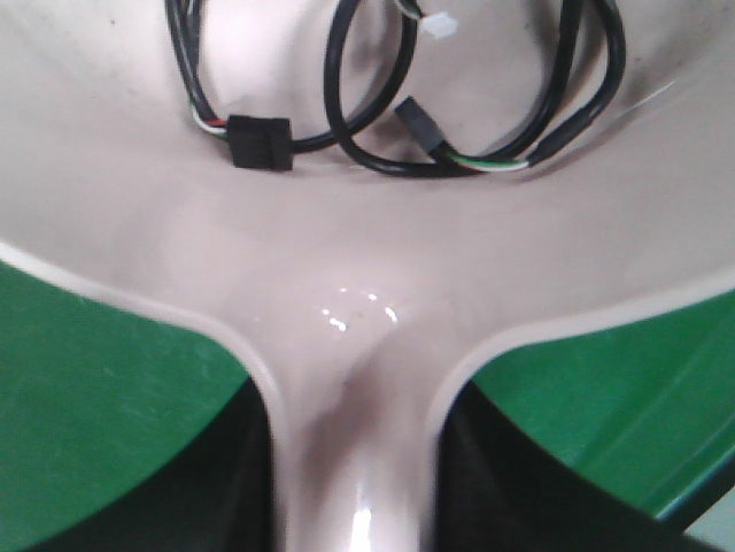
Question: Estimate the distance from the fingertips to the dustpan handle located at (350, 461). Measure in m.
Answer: about 0.025 m

